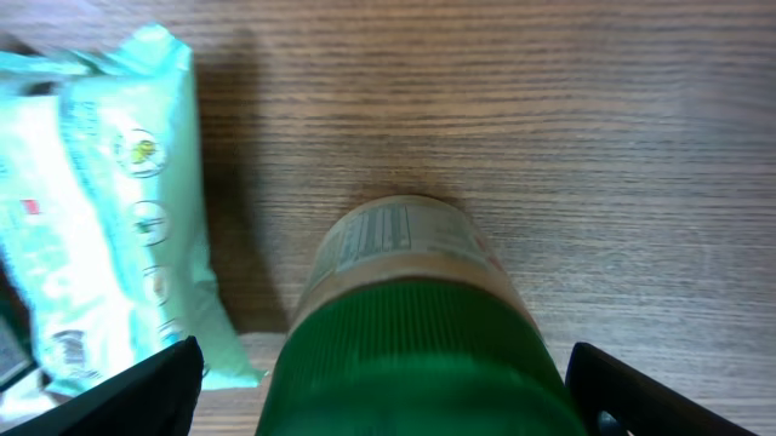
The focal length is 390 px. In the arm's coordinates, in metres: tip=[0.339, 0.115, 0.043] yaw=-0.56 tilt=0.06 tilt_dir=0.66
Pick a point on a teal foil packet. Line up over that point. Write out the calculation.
Teal foil packet: at (106, 254)
Spot straight below the gripper: (381, 254)
Offset right in the image ≈ -0.084 m
Offset up in the image ≈ 0.013 m
Image right, in the arm's axes = (cos(yaw), sin(yaw)) = (cos(-0.56), sin(-0.56)) = (0.847, -0.531)
Image up, in the arm's axes = (-sin(yaw), cos(yaw)) = (0.531, 0.847)
Move = offset right · image right + offset up · image up = -0.084 · (0.847, -0.531) + 0.013 · (0.531, 0.847) = (-0.064, 0.056) m
Goal = tip + move = (0.339, 0.115) + (-0.064, 0.056) = (0.275, 0.171) m
Distance to move = √((-0.064)² + 0.056²) = 0.085 m
Already lined up (within 0.02 m)? 0.085 ≥ 0.02, so no
